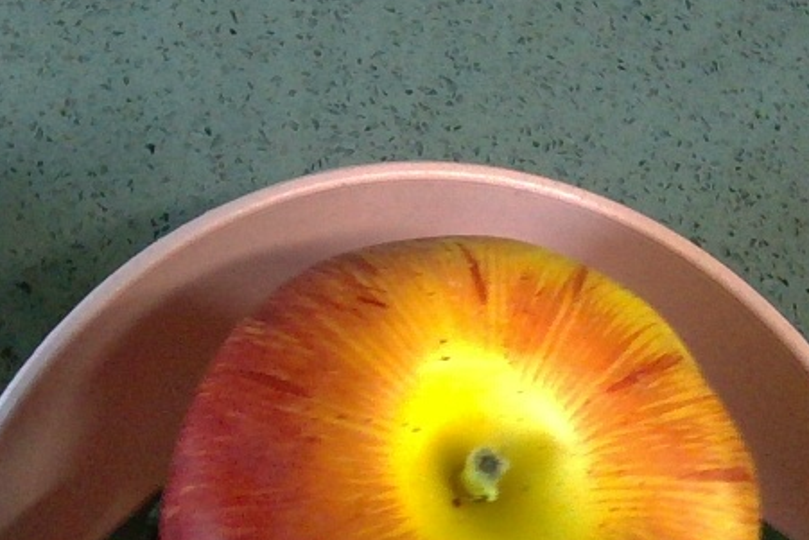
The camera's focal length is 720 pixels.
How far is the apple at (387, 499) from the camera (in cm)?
7.5
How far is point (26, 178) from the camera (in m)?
0.166
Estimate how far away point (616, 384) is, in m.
0.076
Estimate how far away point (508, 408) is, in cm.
7.5
